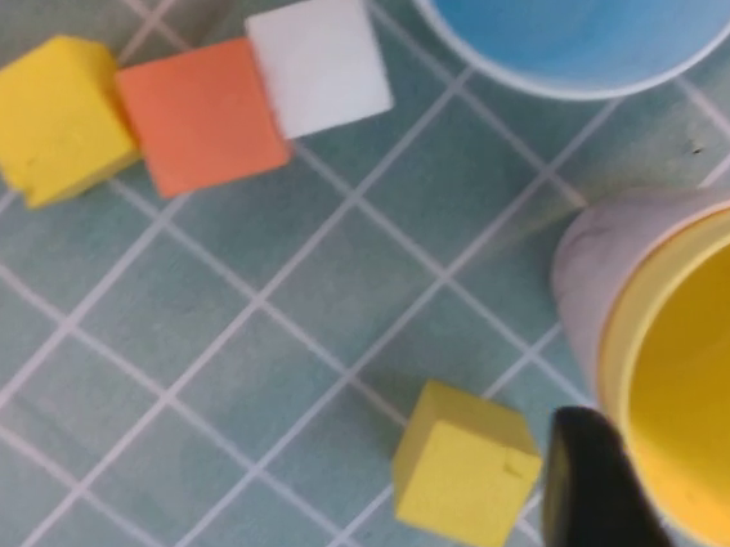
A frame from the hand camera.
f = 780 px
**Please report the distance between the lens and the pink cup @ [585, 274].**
~0.206 m.

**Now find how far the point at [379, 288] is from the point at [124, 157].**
~0.090 m.

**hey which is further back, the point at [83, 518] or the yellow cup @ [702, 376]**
The point at [83, 518].

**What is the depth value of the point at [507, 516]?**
~0.240 m.

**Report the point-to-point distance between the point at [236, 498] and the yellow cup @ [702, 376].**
~0.161 m.

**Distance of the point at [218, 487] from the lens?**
~0.278 m.

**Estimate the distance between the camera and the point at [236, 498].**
~0.279 m.

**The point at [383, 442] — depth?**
~0.274 m.

